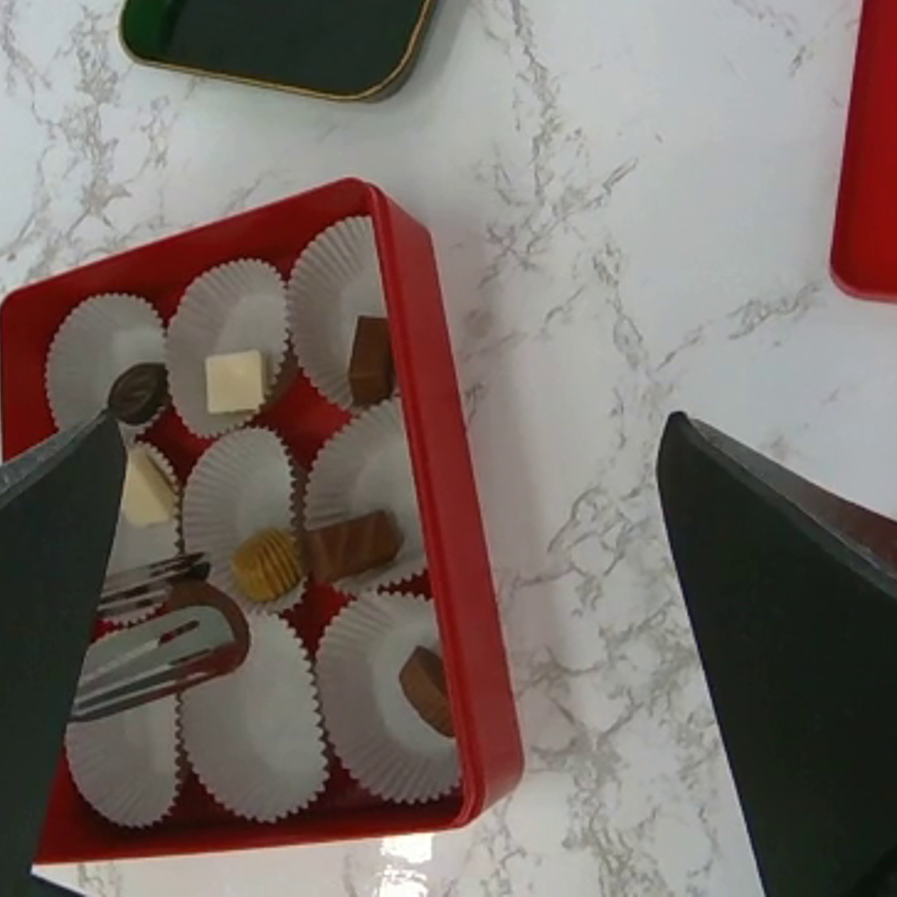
Query: Pushing it away from the image centre, which direction does the cream cube located at (235, 378) go: right or left?
Result: left
Query: Because of the red box located at (272, 232), which side of the frame is the safe lane, right or left?
Result: right
